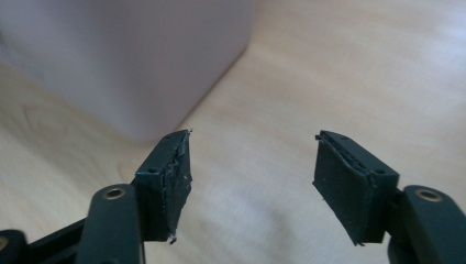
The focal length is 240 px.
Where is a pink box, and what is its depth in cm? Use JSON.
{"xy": [126, 61], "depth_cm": 11.5}
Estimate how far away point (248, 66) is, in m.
0.210
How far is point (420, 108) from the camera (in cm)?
18.4
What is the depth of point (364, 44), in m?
0.227
